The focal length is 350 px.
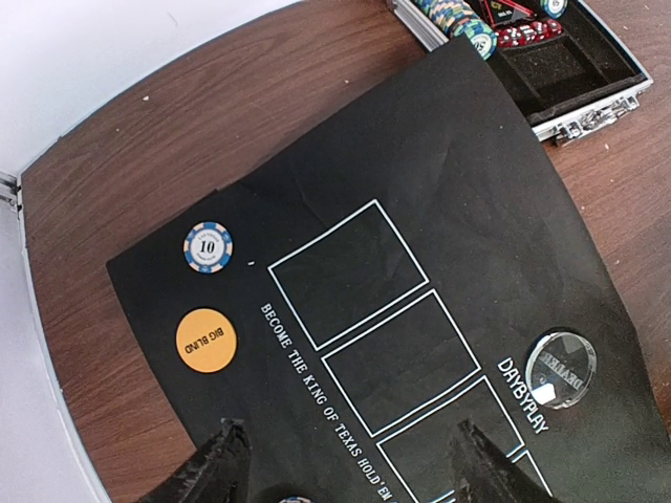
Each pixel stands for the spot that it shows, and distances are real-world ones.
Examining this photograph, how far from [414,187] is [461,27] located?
15.3 centimetres

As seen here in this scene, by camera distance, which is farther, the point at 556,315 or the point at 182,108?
the point at 182,108

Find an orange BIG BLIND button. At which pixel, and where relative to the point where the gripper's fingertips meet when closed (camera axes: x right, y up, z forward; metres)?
(207, 340), offset (-0.106, -0.007, 0.157)

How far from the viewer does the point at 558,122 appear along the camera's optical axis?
0.228 metres

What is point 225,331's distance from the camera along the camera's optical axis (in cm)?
25.2

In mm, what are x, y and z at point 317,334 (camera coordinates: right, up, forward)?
(-21, -52, 250)

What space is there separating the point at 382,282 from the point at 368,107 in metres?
0.128

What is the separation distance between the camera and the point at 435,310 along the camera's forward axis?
0.247 m

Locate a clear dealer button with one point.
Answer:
[561,363]

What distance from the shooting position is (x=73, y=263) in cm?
27.3

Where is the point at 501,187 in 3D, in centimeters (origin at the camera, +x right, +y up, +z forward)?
(11.0, 5.3, 22.9)

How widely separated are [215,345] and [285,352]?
0.055m

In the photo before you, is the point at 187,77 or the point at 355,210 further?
the point at 187,77

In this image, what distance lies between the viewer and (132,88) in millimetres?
300

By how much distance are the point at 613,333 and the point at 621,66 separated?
267mm

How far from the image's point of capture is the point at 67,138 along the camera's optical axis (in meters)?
0.297

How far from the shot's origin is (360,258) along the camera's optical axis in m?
0.255

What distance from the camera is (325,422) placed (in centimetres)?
24.1
